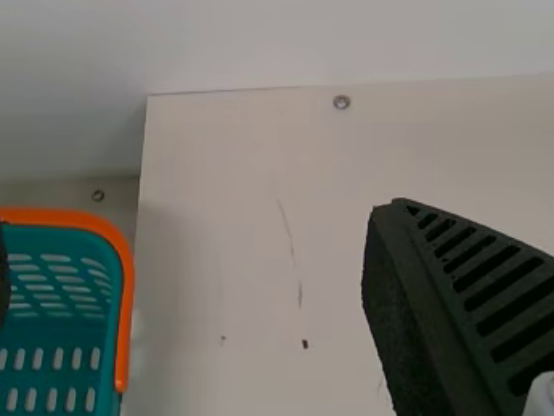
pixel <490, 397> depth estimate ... 7.9 cm
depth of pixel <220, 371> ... 45.1 cm
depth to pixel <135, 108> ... 57.9 cm
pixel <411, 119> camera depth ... 54.4 cm
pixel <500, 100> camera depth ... 55.0 cm
